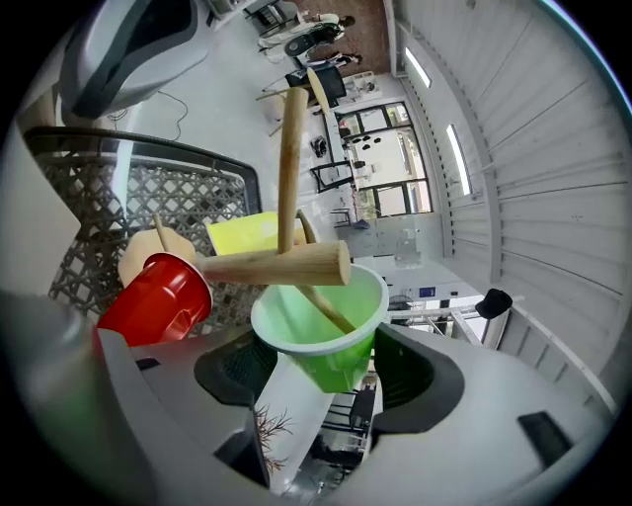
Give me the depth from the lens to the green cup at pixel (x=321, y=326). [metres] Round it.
Approx. 0.09 metres.
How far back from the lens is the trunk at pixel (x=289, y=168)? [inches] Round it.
Approx. 2 inches.
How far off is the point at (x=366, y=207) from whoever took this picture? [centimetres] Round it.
Approx. 405 centimetres.
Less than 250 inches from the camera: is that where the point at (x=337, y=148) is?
Yes.
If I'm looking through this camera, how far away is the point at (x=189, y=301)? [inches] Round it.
Approx. 3 inches.
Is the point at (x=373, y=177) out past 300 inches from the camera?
No.
